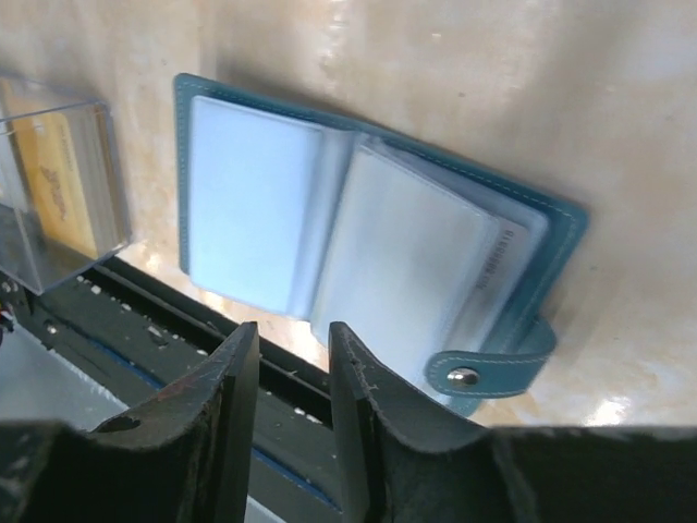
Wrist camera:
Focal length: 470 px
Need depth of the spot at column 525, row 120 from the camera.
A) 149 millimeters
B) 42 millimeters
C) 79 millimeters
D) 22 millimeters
A
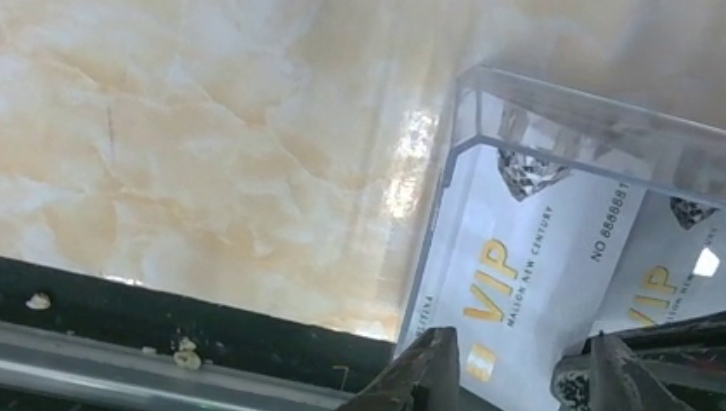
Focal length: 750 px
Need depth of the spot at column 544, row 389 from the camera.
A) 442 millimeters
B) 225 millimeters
B
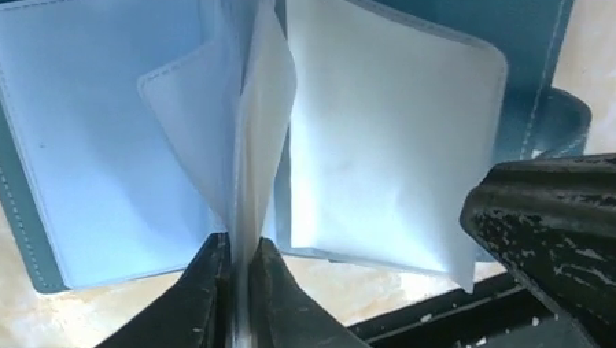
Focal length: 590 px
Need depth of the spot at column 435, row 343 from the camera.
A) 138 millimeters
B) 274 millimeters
B
